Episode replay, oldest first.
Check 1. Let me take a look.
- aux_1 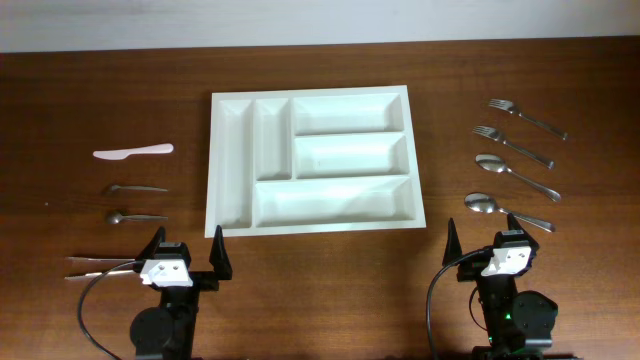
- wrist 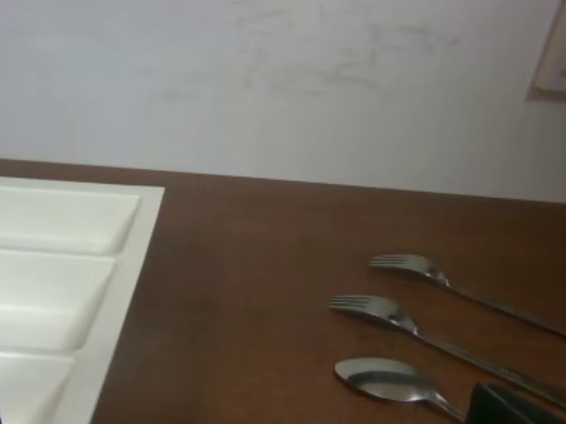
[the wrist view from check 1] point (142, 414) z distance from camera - 0.285 m
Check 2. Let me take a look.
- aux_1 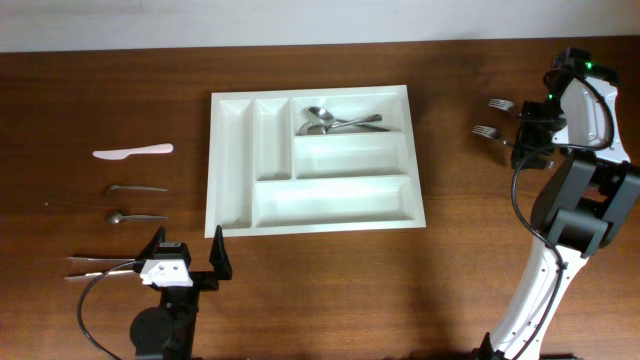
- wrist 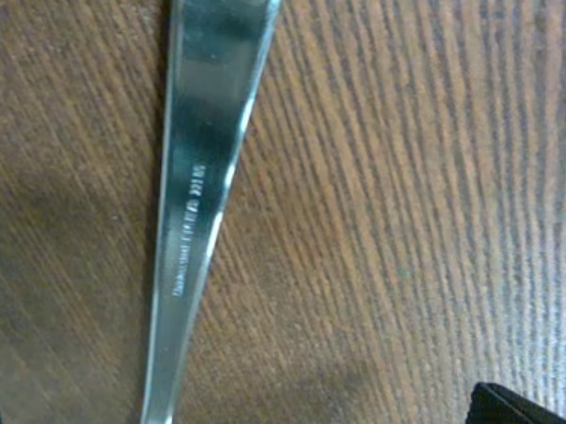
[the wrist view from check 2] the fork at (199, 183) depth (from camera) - 0.097 m
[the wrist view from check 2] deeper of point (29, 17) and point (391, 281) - Point (391, 281)
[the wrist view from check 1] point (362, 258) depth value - 0.480 m
